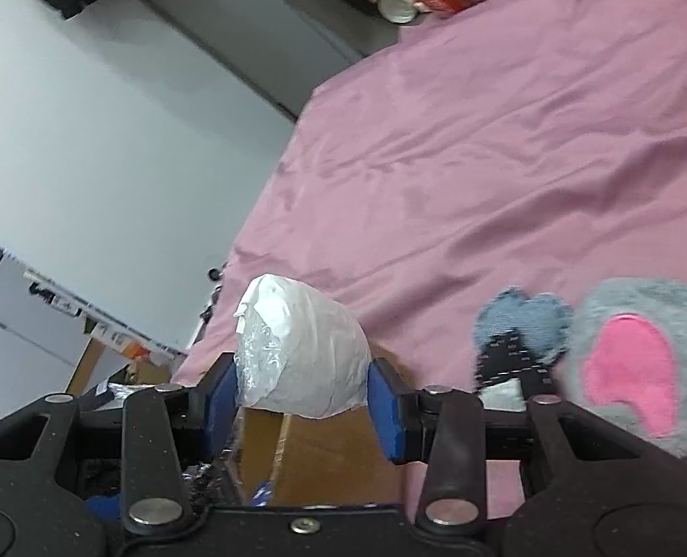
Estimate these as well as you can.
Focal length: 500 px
What's the z-distance of pixel (673,37) from the camera, in cm? A rough figure will do.
29 centimeters
i need the depth for pixel (176,230)
Give it in cm. A rough figure will do.
155 centimeters
Give the 3D distance separating pixel (176,230) and pixel (630,304). Give it in cm. A rough figure will do.
152 centimeters
Distance of pixel (403,314) from the lens, in cm? A rough figure will do.
39 centimeters
